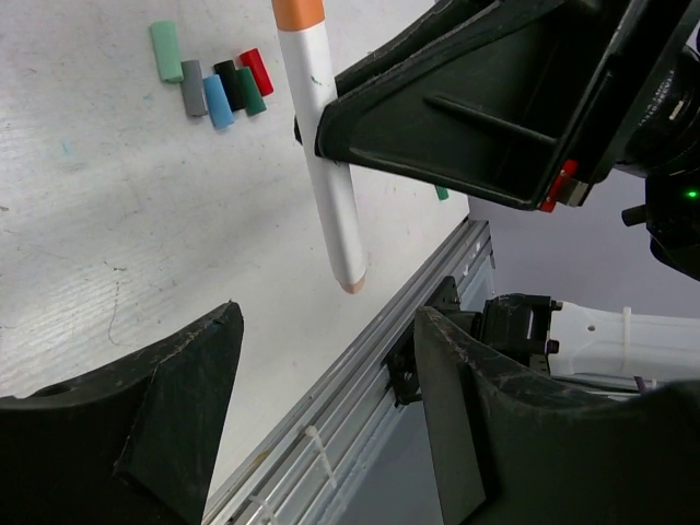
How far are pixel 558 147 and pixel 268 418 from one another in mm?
262

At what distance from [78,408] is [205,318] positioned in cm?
6.7

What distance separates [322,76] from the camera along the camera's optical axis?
0.375ft

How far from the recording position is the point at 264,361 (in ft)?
1.015

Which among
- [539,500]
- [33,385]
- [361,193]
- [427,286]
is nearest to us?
[539,500]

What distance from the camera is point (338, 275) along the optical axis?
6.08 inches

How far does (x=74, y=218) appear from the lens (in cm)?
20.6

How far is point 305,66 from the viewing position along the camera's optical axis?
111 mm

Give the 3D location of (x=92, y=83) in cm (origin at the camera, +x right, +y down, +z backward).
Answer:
(-12.5, -9.2, -21.3)

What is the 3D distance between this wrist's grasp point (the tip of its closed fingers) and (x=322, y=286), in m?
0.218

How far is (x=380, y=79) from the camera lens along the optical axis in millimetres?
120

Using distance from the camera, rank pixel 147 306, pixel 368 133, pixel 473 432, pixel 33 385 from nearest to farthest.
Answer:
pixel 473 432 → pixel 368 133 → pixel 33 385 → pixel 147 306

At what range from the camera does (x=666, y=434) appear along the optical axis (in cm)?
3.8

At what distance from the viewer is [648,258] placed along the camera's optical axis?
641 mm

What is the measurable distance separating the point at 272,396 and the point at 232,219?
0.133 metres

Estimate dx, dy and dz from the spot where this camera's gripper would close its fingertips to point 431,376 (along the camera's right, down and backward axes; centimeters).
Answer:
(3.0, 1.4, 3.0)

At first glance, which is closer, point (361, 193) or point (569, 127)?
point (569, 127)

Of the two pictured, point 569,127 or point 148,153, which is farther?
point 148,153

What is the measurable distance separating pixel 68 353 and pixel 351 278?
0.148m

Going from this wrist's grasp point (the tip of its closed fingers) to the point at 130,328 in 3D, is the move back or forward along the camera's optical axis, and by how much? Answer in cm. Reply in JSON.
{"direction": "forward", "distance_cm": 7.9}

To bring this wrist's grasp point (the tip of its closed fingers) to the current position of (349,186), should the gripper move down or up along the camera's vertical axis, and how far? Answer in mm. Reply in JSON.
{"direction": "up", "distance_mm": 42}

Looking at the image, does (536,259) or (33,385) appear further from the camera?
(536,259)

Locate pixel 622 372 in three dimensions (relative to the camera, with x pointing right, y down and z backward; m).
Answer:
(0.267, 0.101, -0.403)

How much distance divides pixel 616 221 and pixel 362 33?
18.79 inches

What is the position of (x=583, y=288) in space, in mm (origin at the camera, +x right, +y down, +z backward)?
(404, 36, -713)

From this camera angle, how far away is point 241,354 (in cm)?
29.2

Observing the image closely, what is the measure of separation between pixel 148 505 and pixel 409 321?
438 mm
